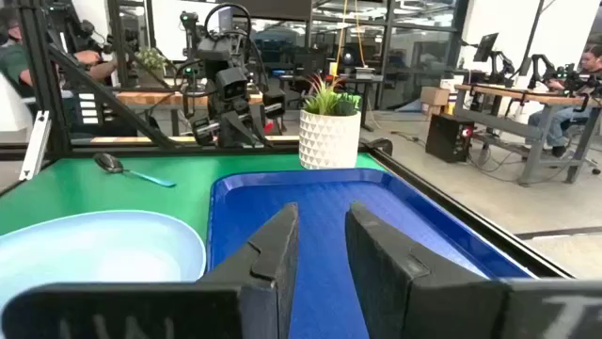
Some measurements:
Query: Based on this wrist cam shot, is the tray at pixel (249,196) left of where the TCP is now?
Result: Yes
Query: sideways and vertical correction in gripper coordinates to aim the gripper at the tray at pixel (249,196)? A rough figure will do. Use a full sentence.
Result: Move the gripper 0.10 m to the left and 0.18 m down.
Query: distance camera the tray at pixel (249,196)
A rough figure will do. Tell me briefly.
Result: Close to 0.53 m.
